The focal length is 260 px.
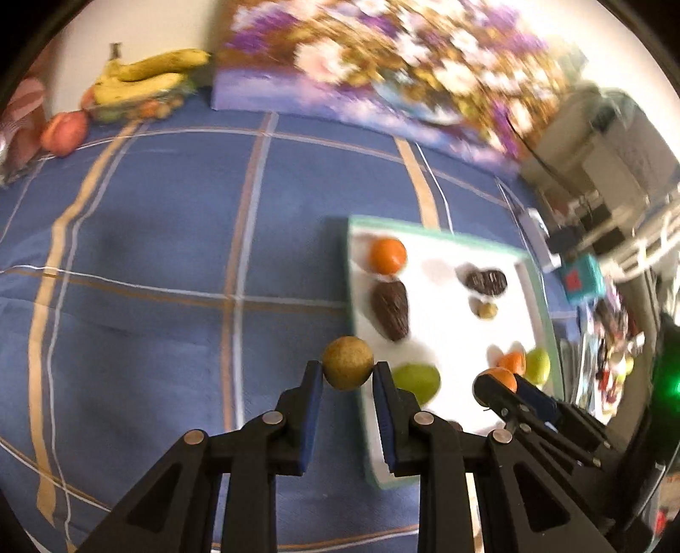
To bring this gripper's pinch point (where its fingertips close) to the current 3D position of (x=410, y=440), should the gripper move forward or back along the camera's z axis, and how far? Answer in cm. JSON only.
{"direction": "back", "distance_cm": 6.0}

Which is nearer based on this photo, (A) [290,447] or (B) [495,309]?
(A) [290,447]

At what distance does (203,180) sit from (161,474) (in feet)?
0.880

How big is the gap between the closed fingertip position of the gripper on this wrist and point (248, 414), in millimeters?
97

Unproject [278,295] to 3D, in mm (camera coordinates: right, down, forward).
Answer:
(-54, -3, 213)

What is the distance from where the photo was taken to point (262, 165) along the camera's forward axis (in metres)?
0.254

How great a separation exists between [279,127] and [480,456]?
15.04 inches

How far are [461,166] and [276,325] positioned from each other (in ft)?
1.363

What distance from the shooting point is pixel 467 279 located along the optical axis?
275 millimetres

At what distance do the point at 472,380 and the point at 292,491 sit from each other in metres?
0.201

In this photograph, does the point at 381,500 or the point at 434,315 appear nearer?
the point at 381,500

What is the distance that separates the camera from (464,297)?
275mm

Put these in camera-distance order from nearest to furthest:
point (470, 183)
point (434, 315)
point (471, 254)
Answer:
point (434, 315) < point (471, 254) < point (470, 183)

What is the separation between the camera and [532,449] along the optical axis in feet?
0.224

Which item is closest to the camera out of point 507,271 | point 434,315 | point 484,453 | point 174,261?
point 484,453

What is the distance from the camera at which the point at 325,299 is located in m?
0.224

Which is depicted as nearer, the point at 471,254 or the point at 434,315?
the point at 434,315

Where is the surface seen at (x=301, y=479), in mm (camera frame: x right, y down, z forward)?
(-33, 138, 164)

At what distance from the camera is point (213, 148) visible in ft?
0.804

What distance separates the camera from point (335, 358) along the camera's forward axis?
11.6 centimetres

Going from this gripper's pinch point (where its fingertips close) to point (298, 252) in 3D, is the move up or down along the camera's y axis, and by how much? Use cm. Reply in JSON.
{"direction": "up", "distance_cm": 7.7}

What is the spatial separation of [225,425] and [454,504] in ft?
0.566

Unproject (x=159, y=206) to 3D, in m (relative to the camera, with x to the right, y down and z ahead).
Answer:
(-0.185, -0.093, 0.202)

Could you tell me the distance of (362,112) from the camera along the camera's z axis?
0.321 m

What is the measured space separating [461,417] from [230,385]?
0.213 meters

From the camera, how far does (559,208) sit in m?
0.489

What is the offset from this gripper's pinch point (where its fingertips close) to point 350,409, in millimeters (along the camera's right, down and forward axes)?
(5, 54, 67)
